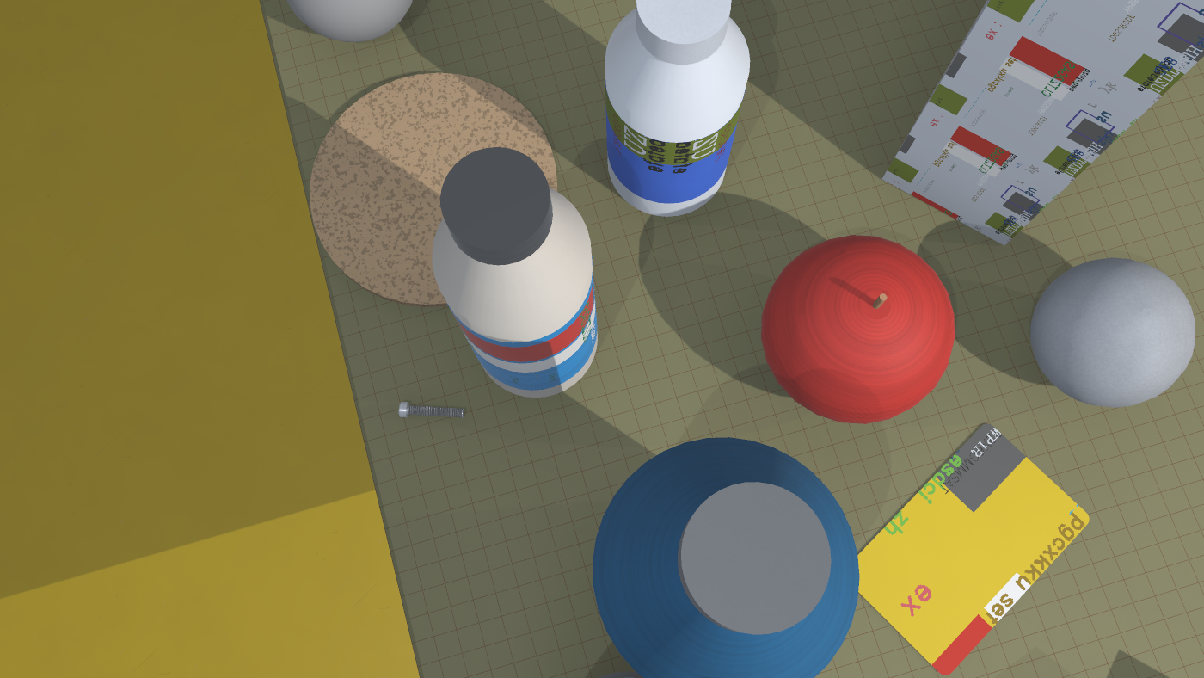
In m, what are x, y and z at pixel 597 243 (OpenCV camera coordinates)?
(-0.002, -0.040, 0.449)

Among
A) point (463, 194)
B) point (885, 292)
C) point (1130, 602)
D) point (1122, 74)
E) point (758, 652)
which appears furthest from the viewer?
point (1130, 602)

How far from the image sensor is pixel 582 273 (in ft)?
1.087

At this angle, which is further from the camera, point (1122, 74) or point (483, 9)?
point (483, 9)

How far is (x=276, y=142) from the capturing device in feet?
3.891

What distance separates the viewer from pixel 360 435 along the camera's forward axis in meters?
1.103

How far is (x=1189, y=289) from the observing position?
440mm

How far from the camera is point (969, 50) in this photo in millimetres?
347

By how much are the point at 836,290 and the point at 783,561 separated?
7.08 inches

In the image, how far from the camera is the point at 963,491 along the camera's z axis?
421 mm

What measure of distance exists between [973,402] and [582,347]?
162mm

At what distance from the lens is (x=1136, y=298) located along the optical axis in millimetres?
382

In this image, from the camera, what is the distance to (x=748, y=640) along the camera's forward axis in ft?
0.782

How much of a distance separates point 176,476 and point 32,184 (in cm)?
37.4

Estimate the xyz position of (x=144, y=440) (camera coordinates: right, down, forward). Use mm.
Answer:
(-473, 104, 1105)

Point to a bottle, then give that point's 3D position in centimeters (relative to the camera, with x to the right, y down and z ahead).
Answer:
[673, 102], at (2.4, -8.0, 36.1)

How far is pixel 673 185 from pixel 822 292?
77mm

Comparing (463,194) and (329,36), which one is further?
(329,36)
